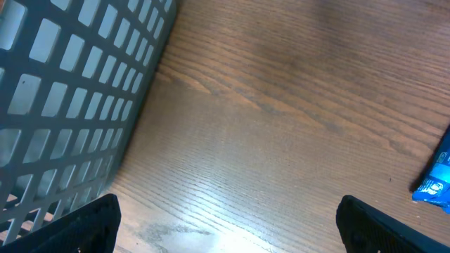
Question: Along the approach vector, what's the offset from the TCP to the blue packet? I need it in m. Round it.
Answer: 0.13

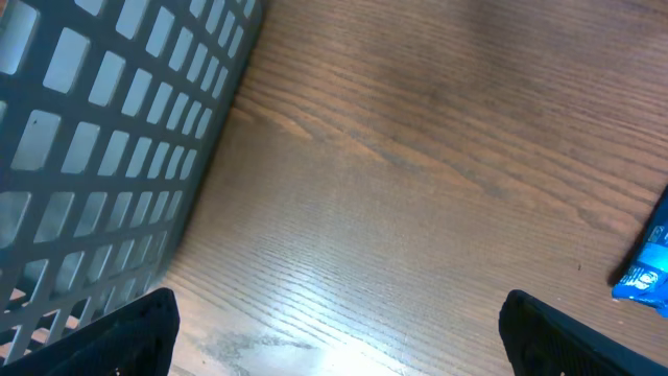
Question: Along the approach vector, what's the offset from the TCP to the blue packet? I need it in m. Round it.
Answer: 0.13

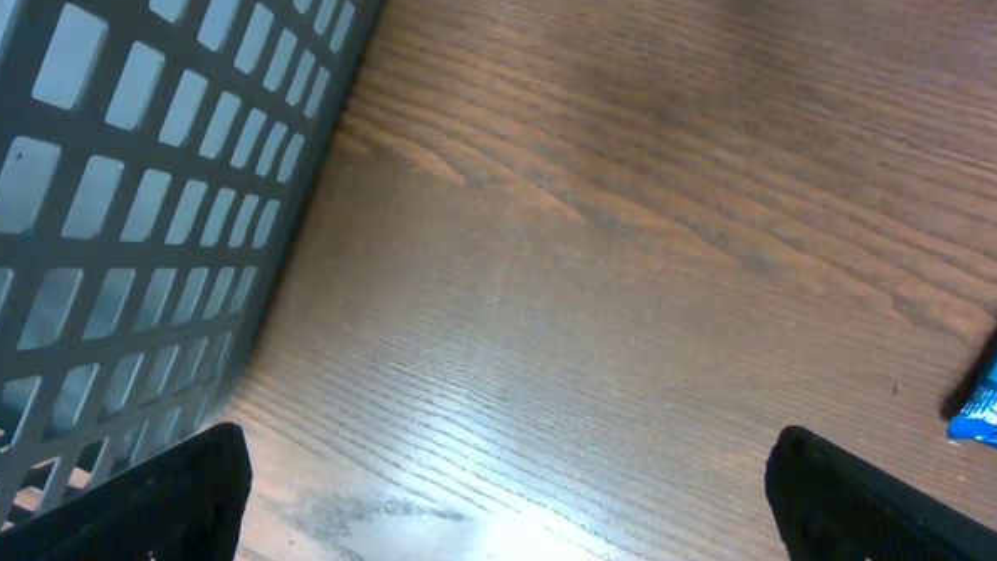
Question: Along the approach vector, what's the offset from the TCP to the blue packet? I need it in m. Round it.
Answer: 0.13

